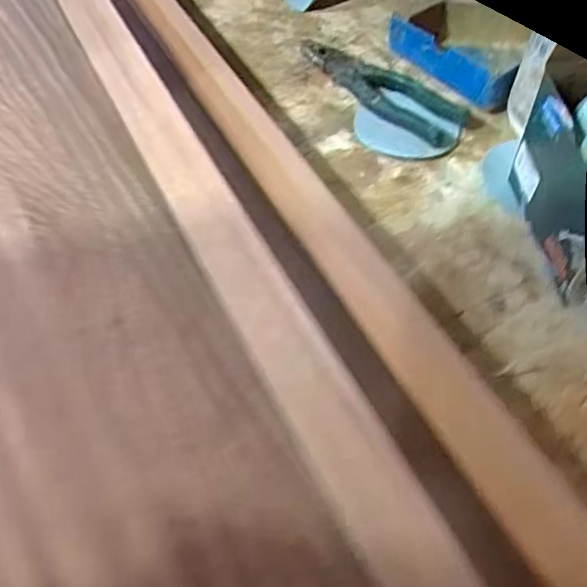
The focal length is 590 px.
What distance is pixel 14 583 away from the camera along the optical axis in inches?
11.55

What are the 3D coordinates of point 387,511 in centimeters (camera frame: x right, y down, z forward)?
(5.0, 11.7, 31.6)

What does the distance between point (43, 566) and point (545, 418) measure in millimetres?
320

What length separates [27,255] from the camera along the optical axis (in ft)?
1.33

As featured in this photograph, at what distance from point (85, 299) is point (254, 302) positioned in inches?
4.35

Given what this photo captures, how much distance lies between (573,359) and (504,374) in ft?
0.17

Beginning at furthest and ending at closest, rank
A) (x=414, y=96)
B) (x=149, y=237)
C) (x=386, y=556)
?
1. (x=414, y=96)
2. (x=149, y=237)
3. (x=386, y=556)

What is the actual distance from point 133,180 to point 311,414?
0.748 feet

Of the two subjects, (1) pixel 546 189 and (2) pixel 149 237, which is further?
(1) pixel 546 189

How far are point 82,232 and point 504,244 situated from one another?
331 mm

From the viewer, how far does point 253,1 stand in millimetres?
696

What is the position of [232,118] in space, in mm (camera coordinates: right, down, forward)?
(-56, -159, 537)

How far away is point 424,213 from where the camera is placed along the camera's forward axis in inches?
20.12

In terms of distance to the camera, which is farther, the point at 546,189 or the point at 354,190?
the point at 354,190

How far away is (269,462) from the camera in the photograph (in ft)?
1.09

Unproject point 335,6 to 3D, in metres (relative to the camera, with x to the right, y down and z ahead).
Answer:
(0.050, -0.344, 0.706)

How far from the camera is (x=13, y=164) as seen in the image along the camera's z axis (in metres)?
0.46

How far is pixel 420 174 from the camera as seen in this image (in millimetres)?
532

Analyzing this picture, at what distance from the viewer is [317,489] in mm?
321

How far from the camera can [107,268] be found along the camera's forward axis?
1.311 feet

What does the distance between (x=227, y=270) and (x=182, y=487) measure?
0.475 feet

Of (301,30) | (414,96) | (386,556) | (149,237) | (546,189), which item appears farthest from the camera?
(301,30)

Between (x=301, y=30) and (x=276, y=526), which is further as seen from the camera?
(x=301, y=30)
